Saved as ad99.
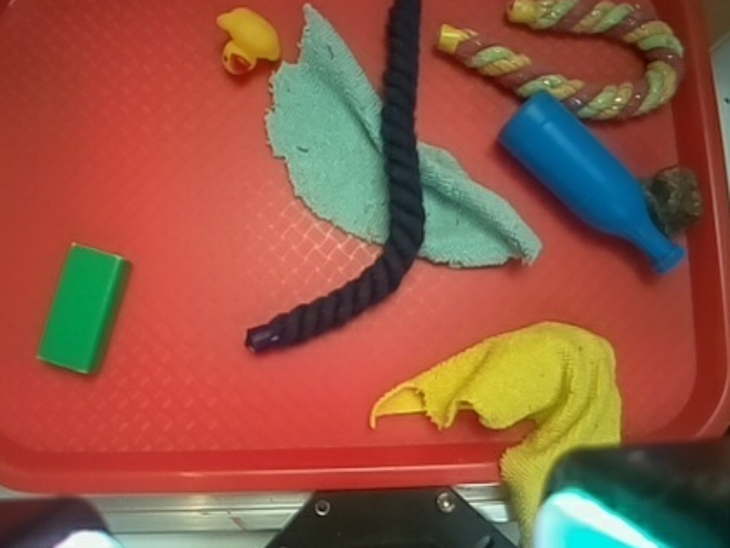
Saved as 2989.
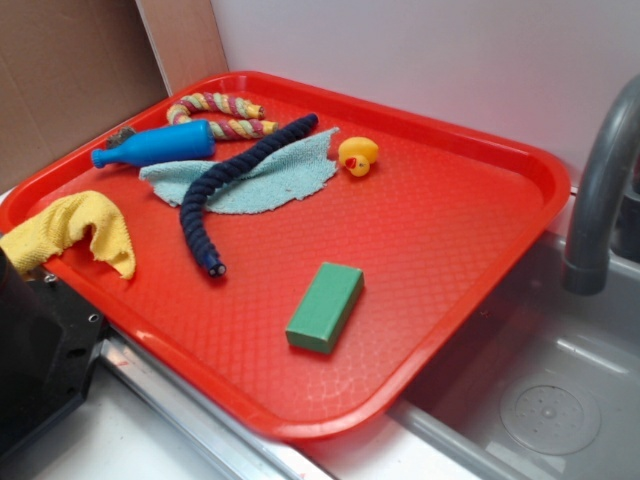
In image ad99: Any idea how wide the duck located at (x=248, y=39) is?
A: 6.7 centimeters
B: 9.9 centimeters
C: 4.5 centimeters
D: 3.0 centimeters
D

